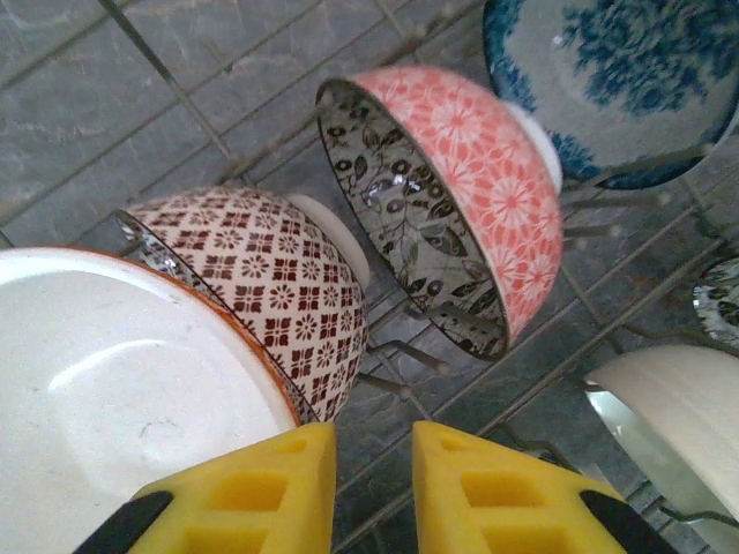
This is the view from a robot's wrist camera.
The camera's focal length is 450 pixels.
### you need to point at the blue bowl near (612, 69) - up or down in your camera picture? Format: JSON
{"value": "up"}

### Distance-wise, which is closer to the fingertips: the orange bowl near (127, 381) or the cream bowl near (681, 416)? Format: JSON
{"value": "orange bowl"}

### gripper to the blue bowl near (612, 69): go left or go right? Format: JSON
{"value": "right"}

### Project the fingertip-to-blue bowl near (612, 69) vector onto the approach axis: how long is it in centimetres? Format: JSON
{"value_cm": 17.5}

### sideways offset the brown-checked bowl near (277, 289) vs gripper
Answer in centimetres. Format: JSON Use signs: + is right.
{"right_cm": -3.1}

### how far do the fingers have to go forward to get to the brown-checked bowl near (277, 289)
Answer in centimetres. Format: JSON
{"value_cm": 5.7}

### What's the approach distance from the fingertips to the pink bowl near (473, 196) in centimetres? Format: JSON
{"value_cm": 4.5}

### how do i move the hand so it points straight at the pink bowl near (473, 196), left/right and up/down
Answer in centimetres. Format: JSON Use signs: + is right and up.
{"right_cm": 2.5, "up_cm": 3.9}

